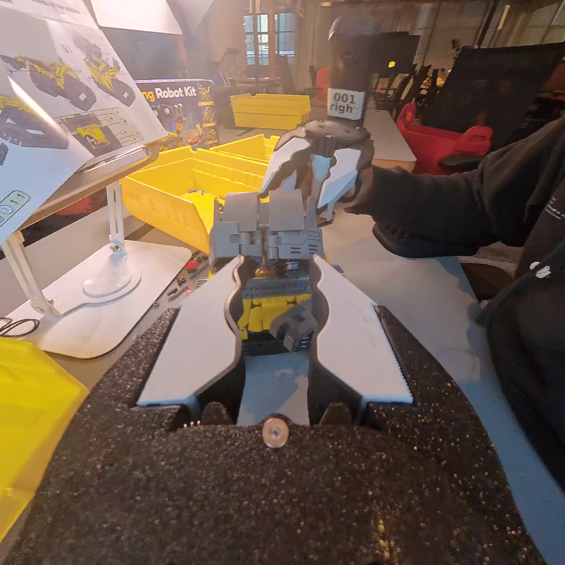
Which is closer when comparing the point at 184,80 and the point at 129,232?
the point at 129,232

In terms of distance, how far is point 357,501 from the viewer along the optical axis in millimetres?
43

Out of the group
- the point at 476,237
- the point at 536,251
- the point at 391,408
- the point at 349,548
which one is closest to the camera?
the point at 349,548

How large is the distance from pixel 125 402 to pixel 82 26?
449 millimetres

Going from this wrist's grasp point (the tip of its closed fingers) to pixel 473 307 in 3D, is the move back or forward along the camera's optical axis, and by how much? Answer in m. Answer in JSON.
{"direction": "forward", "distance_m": 0.179}

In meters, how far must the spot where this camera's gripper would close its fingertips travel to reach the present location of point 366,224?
0.413

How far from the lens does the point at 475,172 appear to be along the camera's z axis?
36.0 cm

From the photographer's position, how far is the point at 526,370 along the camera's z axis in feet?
0.737

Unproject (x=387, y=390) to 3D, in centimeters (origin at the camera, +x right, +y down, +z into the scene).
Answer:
(2.9, 3.0, 6.5)

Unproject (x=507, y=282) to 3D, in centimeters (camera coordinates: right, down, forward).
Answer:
(44.8, -0.1, 47.2)

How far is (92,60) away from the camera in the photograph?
0.922 feet

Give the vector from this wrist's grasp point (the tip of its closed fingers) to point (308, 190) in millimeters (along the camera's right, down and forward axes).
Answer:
(32, -98, 138)

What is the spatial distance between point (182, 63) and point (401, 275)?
0.703m

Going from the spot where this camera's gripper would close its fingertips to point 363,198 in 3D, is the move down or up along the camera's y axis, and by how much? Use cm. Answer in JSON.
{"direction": "up", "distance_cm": 11.0}

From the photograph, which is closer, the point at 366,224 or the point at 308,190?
the point at 308,190

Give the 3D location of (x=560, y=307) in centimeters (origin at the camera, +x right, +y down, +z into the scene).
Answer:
(25.0, 2.2, 21.4)

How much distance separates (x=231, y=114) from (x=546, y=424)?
121.6 cm

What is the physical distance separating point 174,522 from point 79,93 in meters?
0.383

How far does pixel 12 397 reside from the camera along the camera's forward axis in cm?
21.7

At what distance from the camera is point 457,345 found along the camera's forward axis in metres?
0.287

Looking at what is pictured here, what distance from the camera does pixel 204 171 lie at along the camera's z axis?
589mm

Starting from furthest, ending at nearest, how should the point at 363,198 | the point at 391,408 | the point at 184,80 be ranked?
the point at 184,80
the point at 363,198
the point at 391,408

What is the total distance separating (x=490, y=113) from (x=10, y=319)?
5.241 feet

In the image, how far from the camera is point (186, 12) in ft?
1.783

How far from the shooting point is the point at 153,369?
7.0 cm

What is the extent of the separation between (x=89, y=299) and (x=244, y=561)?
1.276 feet

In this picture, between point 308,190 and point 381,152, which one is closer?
point 308,190
